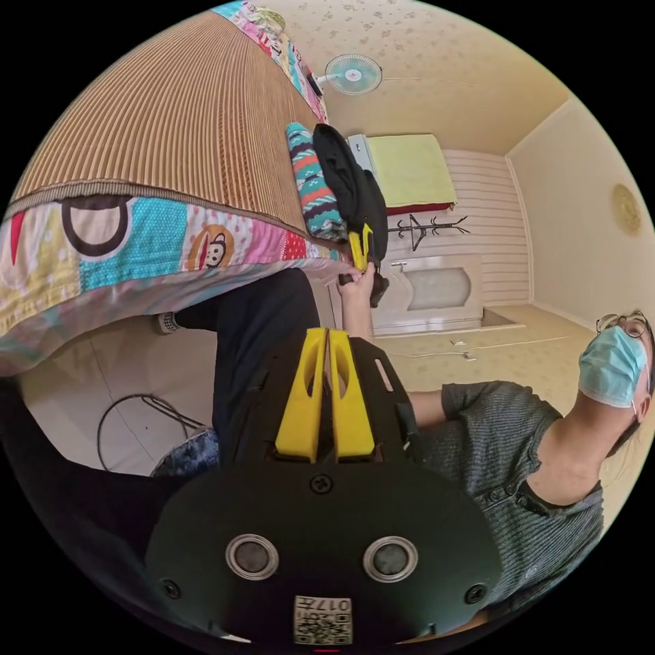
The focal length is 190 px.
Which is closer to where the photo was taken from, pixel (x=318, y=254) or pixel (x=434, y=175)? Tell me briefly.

Pretty sure it's pixel (x=318, y=254).

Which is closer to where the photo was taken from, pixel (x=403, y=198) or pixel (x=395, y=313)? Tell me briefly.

Pretty sure it's pixel (x=403, y=198).

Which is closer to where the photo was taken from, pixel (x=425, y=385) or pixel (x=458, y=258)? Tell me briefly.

Pretty sure it's pixel (x=425, y=385).

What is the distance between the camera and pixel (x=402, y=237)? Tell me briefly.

Pixel (x=402, y=237) sits about 218 cm away.

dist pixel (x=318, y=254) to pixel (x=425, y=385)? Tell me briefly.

Roughly 91 cm in a straight line.

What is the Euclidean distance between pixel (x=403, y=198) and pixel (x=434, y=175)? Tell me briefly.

It's about 54 cm.

